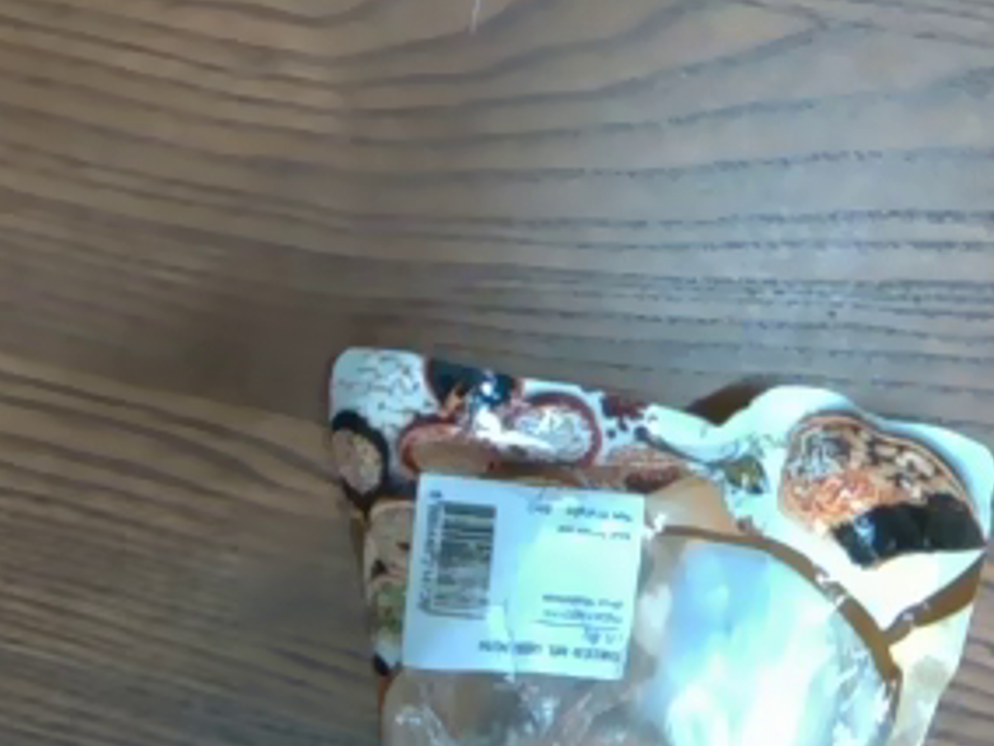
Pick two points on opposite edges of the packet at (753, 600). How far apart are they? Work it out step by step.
Real span ≈ 13.5 cm
Edge pixels: (369, 600), (971, 600)
Apparent span = 971 - 369 = 602 px
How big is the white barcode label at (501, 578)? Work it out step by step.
Real span ≈ 4.8 cm
Edge pixels: (410, 569), (636, 593)
Apparent span = sqrt((636 - 410)^2 + (593 - 569)^2) = 227 px
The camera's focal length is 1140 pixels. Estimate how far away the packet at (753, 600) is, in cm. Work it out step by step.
Distance = focal length * real span / apparent span = 1140 * 13.5 / 602 = 25.6 cm
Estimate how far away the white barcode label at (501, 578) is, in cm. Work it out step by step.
Distance = focal length * real span / apparent span = 1140 * 4.8 / 227 = 24.1 cm
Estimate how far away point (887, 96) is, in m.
0.274
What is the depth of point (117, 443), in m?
0.279
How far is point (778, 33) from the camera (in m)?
0.277
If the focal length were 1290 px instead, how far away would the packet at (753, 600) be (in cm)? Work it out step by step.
Distance = focal length * real span / apparent span = 1290 * 13.5 / 602 = 28.9 cm
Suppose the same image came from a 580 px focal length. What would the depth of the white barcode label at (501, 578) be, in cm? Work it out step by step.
Distance = focal length * real span / apparent span = 580 * 4.8 / 227 = 12.3 cm
